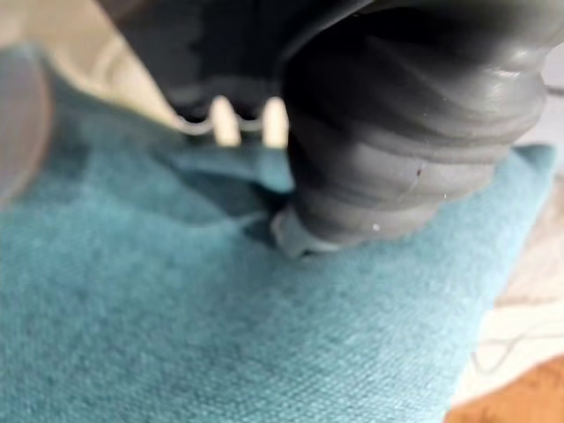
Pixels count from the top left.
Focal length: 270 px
the spot at pixel (278, 40) z distance from camera: 62 millimetres.
farther item, the spot at pixel (422, 141) vs the spot at pixel (133, 338): The spot at pixel (133, 338).
the spot at pixel (35, 241) camera depth: 78 millimetres.
the spot at pixel (285, 331) z distance from camera: 74 millimetres.
more distant: the spot at pixel (230, 320) or the spot at pixel (107, 137): The spot at pixel (107, 137).
estimated 3D distance, the spot at pixel (285, 331) to the spot at pixel (133, 338): 39 millimetres.
